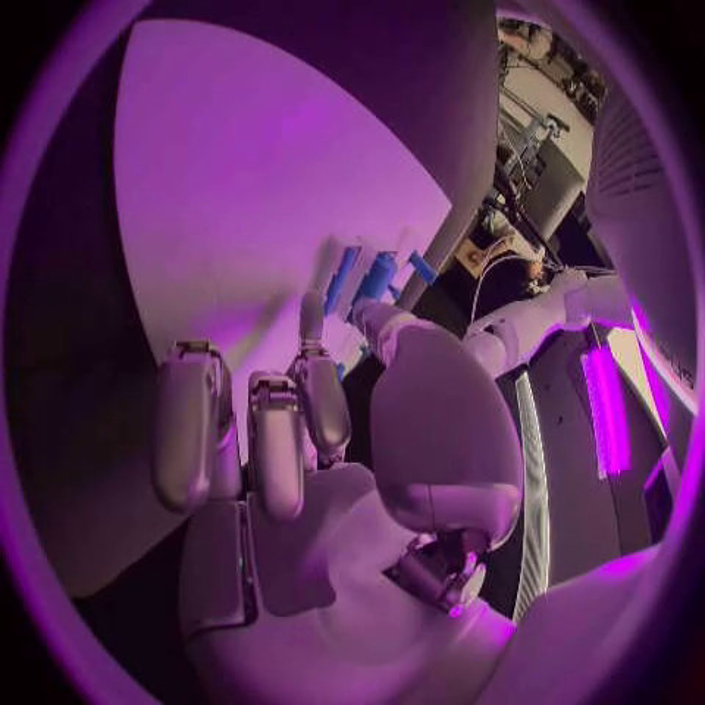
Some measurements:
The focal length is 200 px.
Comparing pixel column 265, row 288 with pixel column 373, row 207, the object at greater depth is pixel column 373, row 207.
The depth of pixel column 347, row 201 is 0.110 metres.
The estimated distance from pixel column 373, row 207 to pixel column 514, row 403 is 3.353 metres.
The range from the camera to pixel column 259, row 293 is 0.104 metres.
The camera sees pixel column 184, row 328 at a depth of 0.075 metres.
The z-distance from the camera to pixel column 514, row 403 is 2.286 metres.
